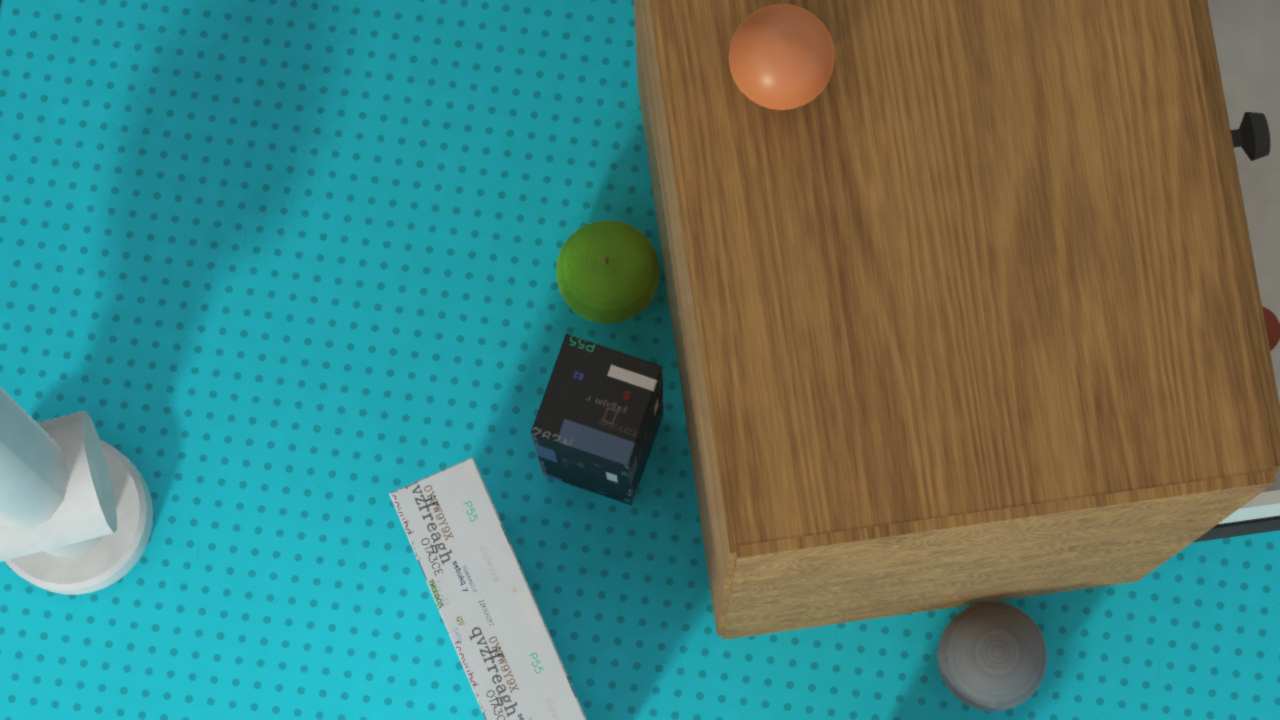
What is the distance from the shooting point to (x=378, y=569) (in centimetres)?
213.6

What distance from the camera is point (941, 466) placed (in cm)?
164.5

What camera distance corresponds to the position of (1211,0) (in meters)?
1.989

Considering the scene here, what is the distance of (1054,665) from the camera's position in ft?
6.951

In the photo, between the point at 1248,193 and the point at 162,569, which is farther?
the point at 162,569

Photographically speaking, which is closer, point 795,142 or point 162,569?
point 795,142

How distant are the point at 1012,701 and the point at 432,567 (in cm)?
44.5

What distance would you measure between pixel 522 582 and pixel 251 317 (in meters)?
0.418

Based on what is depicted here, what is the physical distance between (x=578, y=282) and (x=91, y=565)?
1.259 ft

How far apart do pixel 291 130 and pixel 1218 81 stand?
756mm

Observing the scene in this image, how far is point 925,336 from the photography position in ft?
5.437

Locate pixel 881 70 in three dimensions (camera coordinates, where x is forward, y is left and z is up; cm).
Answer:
(168.4, -13.2, 15.8)

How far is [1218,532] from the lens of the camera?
1.986 m

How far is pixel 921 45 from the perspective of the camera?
1.686 m

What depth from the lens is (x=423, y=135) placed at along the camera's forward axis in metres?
2.190

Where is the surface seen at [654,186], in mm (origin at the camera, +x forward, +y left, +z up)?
(2119, -10, 119)

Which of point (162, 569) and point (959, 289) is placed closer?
point (959, 289)

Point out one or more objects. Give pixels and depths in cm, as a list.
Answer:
- box (599, 419): 195.5 cm
